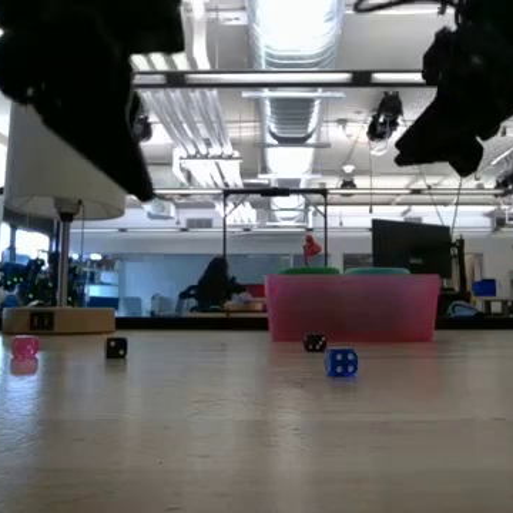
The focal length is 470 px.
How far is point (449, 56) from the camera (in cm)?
42.1
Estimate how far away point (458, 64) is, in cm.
46.6
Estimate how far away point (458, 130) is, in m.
0.44
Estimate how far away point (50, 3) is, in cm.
28.3
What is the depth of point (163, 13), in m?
0.30
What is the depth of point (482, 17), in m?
0.49
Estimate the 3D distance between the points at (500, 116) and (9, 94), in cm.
41.5
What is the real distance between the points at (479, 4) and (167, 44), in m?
0.34
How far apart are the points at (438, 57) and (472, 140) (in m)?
0.09
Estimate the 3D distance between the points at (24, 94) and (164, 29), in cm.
10.1
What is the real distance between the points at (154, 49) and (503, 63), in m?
0.28
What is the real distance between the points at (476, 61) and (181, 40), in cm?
24.2
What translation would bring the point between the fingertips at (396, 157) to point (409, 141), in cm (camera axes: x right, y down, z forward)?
0.7, -1.1, -2.0
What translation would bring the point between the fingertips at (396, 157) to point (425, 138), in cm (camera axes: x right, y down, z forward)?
2.1, -1.2, -2.7
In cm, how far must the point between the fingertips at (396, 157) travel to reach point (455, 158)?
6.6
